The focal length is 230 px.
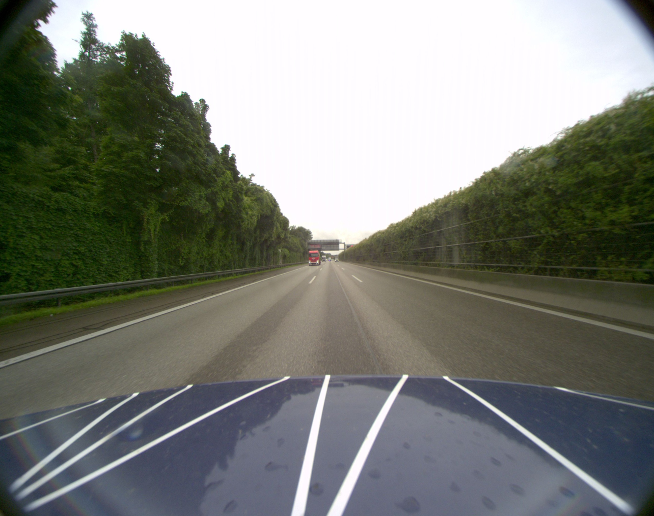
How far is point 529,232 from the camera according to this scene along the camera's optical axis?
7.70 meters

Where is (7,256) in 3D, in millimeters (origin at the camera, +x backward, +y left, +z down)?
(-8033, 11204, -139)

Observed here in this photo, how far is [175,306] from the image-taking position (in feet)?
29.1

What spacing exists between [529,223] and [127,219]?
59.0ft

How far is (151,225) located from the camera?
1308 cm

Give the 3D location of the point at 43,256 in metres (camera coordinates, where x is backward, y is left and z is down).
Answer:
(-9.03, 11.20, -0.16)

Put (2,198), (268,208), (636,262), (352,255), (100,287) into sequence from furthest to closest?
(352,255)
(268,208)
(100,287)
(2,198)
(636,262)

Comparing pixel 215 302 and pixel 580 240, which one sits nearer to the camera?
pixel 580 240

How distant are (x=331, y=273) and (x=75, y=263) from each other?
18694 mm

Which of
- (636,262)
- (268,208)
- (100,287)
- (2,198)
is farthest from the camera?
(268,208)

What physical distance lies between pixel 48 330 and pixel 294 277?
50.7 ft

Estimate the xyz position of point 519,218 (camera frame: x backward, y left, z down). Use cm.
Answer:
(-765, -637, -139)

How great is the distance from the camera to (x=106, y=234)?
37.6 feet

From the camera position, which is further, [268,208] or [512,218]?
[268,208]

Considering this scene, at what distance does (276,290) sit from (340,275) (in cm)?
1031

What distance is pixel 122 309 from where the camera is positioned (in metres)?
8.57

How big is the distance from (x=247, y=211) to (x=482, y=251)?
23.1 m

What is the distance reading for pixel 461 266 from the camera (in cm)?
1100

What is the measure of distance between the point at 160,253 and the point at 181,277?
8.70 feet

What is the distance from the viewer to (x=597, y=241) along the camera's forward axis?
576 centimetres

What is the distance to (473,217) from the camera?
10.2 metres

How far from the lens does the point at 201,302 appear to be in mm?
9522
